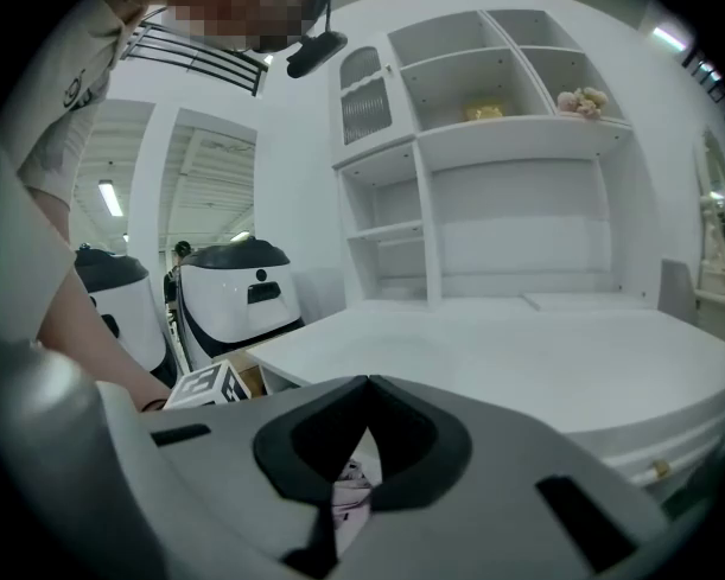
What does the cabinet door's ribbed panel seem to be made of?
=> Textured glass
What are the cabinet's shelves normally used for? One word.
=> Storage
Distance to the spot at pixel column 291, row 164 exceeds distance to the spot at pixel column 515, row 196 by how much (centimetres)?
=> About 56.2 centimetres.
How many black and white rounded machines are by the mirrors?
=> One, plus its reflection
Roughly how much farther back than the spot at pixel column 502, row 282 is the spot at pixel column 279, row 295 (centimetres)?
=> About 26.3 centimetres.
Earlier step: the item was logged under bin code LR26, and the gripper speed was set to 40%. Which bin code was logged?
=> The item was logged under bin code LR26.
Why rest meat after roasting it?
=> To keep it juicy
